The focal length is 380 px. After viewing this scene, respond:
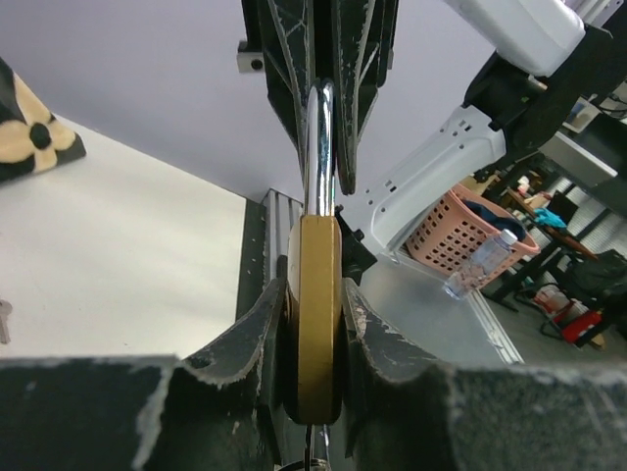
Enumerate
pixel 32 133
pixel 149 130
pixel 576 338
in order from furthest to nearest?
pixel 576 338, pixel 149 130, pixel 32 133

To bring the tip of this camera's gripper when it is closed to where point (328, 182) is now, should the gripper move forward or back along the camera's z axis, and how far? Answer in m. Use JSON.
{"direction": "back", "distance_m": 0.031}

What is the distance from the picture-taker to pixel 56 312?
344mm

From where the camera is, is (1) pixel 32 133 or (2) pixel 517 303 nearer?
(1) pixel 32 133

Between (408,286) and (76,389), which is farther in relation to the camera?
(408,286)

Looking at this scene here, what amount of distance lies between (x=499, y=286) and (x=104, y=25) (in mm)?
3876

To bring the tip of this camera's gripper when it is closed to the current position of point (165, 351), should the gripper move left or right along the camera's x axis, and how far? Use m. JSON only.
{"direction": "left", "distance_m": 0.150}

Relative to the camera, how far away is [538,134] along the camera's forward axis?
16.10 inches

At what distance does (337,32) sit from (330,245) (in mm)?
83

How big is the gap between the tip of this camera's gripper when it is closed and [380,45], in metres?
0.118

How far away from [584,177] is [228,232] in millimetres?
841

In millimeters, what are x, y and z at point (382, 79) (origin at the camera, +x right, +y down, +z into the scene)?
(32, -79, 194)

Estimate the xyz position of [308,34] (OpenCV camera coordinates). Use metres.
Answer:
(-0.004, -0.072, 0.138)

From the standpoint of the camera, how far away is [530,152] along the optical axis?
427 mm

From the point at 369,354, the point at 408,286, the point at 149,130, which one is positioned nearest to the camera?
the point at 369,354

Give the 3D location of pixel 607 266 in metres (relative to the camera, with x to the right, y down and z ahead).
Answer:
(2.471, 0.269, 3.237)

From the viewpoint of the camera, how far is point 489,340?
2.544 ft

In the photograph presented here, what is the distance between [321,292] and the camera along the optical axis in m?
0.097

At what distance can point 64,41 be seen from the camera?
1.896ft

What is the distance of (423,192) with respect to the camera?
427 mm

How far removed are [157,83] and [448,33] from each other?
491 millimetres

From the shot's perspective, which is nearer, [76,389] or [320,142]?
[76,389]

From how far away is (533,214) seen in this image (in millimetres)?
3017

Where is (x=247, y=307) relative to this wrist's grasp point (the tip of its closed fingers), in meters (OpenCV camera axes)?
(-0.089, 0.073, 0.337)

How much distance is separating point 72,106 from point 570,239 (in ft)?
11.550

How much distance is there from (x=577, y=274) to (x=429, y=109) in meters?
3.401

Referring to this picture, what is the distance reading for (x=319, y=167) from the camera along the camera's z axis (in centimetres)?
12.0
